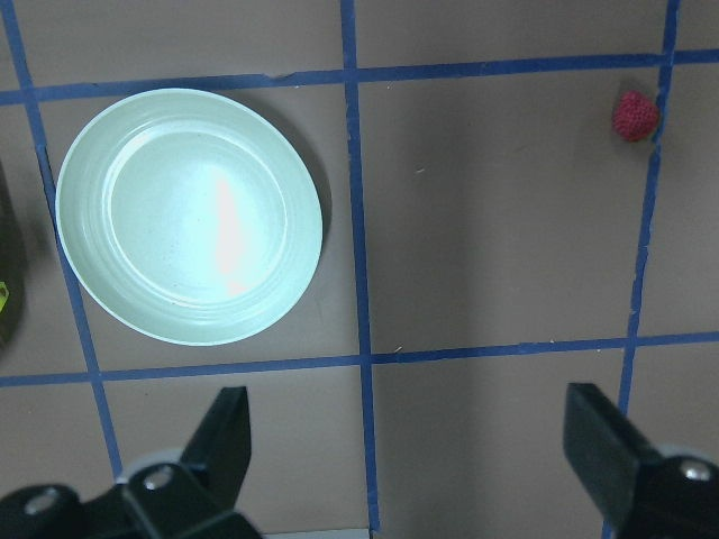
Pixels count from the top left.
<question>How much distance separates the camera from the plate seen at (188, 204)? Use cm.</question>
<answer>~41.5 centimeters</answer>
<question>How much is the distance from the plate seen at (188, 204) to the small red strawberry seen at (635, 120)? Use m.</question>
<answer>~0.344 meters</answer>
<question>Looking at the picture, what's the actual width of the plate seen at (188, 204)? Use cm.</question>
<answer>~19.9 centimeters</answer>
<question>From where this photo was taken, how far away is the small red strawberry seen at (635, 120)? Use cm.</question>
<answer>~38.5 centimeters</answer>
